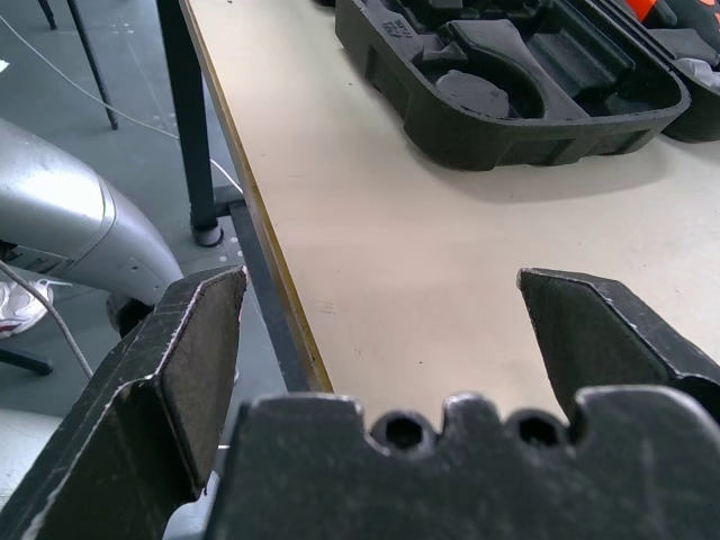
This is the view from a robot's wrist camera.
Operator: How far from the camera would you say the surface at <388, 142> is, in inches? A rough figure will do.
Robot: From the viewpoint of this photo, the surface at <388, 142> is 7in away.
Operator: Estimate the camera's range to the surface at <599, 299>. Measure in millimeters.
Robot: The z-distance from the camera to the surface at <599, 299> is 75mm.
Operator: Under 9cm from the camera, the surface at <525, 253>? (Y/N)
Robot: N
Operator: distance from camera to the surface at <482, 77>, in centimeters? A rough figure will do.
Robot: The range from the camera to the surface at <482, 77> is 20cm.
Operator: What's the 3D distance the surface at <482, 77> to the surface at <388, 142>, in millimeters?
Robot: The actual distance between the surface at <482, 77> and the surface at <388, 142> is close to 61mm.
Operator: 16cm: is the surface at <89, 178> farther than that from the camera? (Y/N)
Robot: Y
